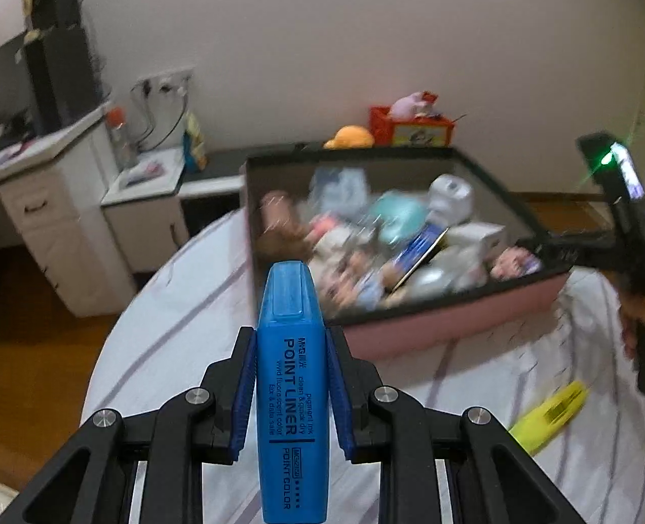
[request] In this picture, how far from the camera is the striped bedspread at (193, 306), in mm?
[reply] 237 mm
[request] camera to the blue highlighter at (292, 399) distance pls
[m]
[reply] 0.095 m
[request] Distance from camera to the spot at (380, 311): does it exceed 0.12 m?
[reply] yep
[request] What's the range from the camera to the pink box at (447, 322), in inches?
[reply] 7.9 in
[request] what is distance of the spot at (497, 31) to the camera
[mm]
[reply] 1052 mm
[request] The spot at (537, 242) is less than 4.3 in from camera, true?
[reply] nope
